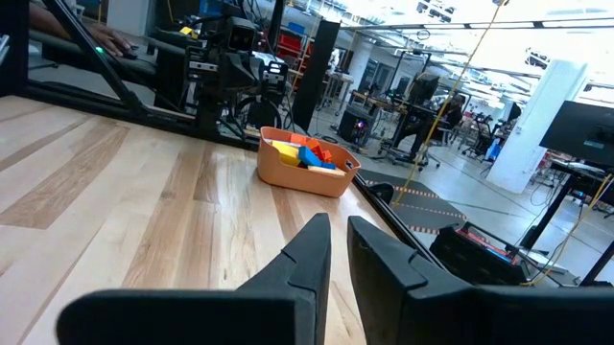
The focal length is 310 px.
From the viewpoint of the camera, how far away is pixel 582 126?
97.12 inches

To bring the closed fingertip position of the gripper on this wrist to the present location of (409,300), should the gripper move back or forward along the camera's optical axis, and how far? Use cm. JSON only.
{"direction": "back", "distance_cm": 5.0}

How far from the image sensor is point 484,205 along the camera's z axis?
14.056 ft

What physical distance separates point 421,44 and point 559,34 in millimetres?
1824

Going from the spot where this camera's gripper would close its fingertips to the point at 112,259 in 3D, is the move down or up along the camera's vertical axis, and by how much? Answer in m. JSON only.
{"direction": "down", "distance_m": 0.064}

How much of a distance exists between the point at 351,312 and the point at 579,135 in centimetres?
302.1

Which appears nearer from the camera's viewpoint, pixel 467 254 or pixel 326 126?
pixel 467 254

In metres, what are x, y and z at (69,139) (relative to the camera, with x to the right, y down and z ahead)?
(-0.393, -0.058, 0.503)

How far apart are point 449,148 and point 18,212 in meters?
5.89

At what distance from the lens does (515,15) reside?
452.9 cm

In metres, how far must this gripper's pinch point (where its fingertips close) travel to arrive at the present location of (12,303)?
0.28

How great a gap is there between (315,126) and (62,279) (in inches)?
195.53

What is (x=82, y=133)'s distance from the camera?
0.54 meters

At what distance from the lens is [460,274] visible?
6.640 feet

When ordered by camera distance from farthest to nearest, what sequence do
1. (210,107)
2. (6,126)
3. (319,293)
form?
(210,107) > (6,126) > (319,293)

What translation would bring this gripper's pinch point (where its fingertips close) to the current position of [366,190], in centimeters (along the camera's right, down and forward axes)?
(11.6, 1.6, 59.8)

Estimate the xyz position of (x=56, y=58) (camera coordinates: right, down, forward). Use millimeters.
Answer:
(-754, -344, 914)

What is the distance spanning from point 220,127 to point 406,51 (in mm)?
5007

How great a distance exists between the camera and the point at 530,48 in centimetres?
447.6

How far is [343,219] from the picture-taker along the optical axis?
0.56 meters

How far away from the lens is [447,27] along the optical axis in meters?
4.87

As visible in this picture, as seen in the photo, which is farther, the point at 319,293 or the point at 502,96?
the point at 502,96

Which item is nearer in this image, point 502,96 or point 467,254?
point 467,254

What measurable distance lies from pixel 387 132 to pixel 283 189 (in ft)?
15.93

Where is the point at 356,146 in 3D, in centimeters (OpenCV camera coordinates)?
(74.1, -47.0, 507.4)

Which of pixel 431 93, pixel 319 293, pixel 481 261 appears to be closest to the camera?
pixel 319 293

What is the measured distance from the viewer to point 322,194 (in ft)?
2.06
